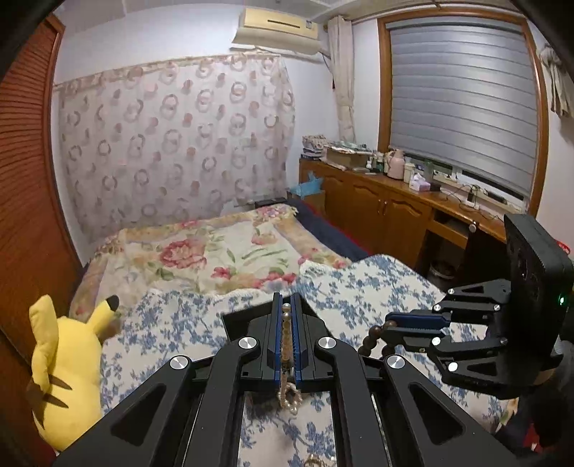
As for the surface at (226,88) and the surface at (353,371), the farther away is the surface at (226,88).
As for the surface at (345,153) and the surface at (273,199), the farther away is the surface at (273,199).
The picture puts the surface at (162,121) at a depth of 1.45 m.
The surface at (226,88) and the surface at (162,121) are 0.64 m apart.
